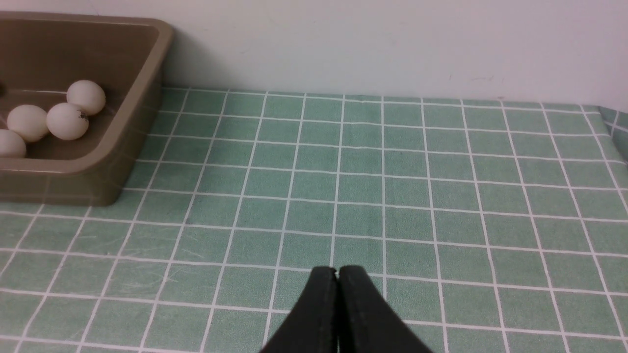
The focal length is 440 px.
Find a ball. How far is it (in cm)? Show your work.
Pixel: (66, 119)
Edge pixels: (67, 103), (67, 139)
Apparent size = 139 - 103 = 36 px
Actual size ≈ 3.9 cm
Distance from the camera = focal length * actual size / apparent size = 440 * 3.9 / 36 = 47.7 cm
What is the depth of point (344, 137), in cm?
51.2
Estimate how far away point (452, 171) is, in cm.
47.9
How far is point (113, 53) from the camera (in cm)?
51.8
